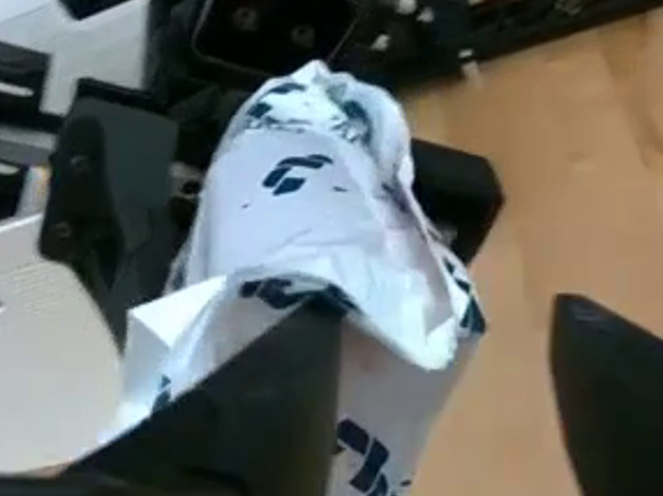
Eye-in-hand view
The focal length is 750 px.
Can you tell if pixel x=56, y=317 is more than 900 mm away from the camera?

No

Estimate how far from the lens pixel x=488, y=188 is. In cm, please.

About 25.7 cm

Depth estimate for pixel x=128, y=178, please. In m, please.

About 0.207 m

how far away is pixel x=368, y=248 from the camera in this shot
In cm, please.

About 11.4 cm

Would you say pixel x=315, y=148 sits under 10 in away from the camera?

Yes

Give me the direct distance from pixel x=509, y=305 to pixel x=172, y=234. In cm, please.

About 32.3 cm

